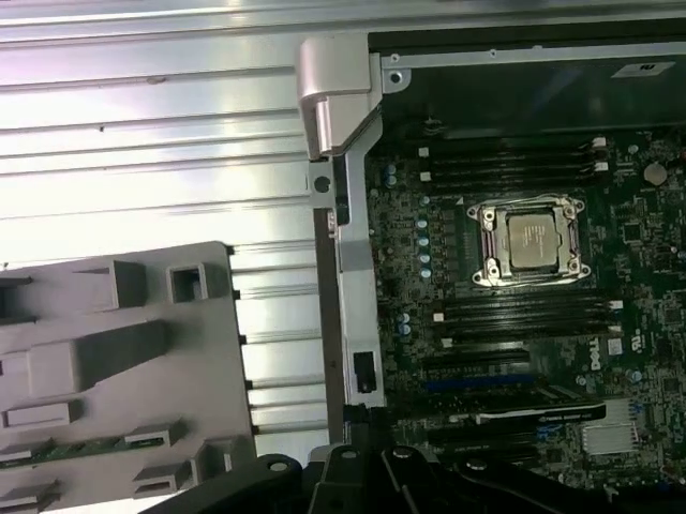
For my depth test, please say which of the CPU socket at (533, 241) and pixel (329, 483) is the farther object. The CPU socket at (533, 241)
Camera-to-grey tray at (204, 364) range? 36.3 cm
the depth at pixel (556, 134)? 36.1 cm
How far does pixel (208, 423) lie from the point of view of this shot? 36.1 cm
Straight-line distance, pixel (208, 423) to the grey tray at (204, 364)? 5.0 cm
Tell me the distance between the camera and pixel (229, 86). 37.8 cm
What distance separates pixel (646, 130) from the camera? 36.6 cm
